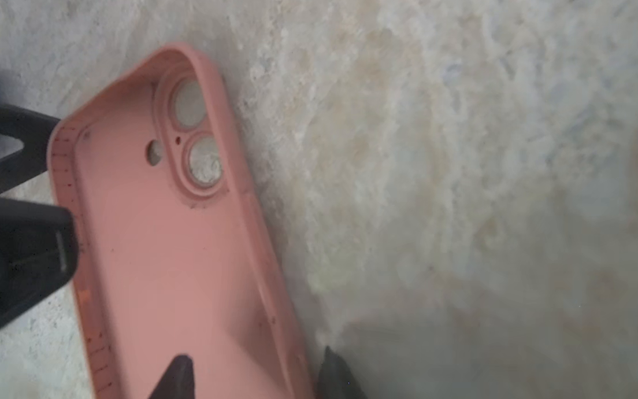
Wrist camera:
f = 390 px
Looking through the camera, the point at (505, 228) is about 4 in away.
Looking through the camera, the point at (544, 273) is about 3 in away.
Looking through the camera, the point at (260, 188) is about 4 in away.
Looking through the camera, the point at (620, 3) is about 3 in away.
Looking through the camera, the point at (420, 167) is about 4 in away.
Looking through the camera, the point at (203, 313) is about 5 in away.
